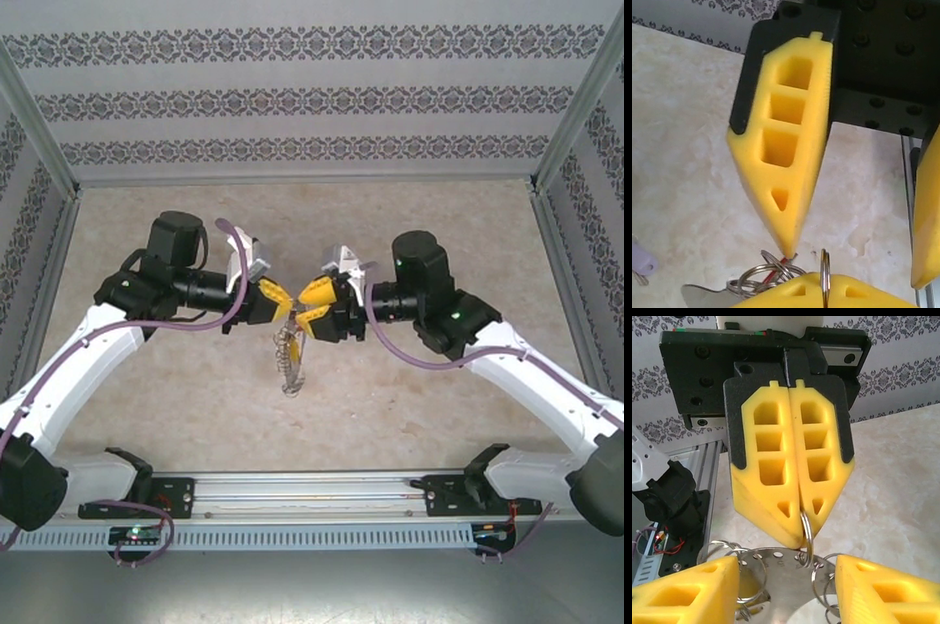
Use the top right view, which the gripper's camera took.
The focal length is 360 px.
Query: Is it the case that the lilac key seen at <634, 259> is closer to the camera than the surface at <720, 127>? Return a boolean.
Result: True
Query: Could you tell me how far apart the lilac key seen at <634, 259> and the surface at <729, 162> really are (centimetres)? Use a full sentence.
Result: The lilac key seen at <634, 259> and the surface at <729, 162> sit about 17.3cm from each other.
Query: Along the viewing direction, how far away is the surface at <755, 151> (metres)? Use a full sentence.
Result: The camera is separated from the surface at <755, 151> by 0.105m.
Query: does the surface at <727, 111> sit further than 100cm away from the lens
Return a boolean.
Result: False
